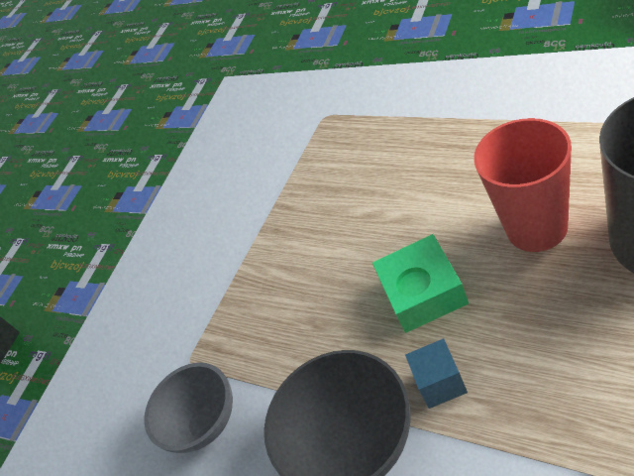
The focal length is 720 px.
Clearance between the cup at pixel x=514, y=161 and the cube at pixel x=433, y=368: 12.9cm
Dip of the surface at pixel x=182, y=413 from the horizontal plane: 43 deg
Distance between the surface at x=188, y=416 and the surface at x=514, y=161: 40.5cm
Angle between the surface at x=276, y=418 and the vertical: 15 deg
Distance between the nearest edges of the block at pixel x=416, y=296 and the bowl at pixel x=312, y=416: 5.2cm
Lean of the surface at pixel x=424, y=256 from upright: 90 deg
